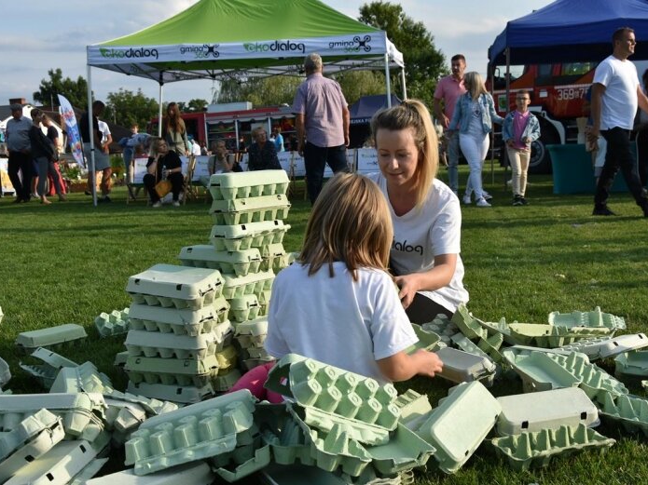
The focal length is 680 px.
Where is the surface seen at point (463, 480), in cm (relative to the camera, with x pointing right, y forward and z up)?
(48, 233, -83)

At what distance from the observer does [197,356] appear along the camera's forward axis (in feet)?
10.1

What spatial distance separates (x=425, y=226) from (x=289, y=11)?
33.9 feet

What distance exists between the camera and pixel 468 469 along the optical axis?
2.41 metres

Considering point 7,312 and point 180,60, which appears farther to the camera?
point 180,60

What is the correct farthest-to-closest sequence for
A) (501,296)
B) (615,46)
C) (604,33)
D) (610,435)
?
1. (604,33)
2. (615,46)
3. (501,296)
4. (610,435)

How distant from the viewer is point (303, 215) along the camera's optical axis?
32.5 ft

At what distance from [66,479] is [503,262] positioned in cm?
448

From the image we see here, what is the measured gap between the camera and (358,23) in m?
12.1

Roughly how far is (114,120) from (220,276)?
77096mm

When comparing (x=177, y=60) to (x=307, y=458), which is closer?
(x=307, y=458)

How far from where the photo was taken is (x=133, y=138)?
16.5 meters

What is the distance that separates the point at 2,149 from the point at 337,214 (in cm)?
2029

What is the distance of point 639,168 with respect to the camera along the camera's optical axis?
1100 centimetres

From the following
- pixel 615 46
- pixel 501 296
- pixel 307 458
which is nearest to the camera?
pixel 307 458

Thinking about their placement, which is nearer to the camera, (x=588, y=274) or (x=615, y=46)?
(x=588, y=274)

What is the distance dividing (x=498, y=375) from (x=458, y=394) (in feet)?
2.80

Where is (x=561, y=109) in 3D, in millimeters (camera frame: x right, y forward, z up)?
(5707, 16180, 3201)

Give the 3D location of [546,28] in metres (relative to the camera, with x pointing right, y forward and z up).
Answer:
(3.66, 11.06, 3.52)

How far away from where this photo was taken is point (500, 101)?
57.5 feet

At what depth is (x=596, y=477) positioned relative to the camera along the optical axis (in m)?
2.30

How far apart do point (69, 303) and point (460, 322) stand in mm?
3144

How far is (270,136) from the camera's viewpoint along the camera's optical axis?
29939mm
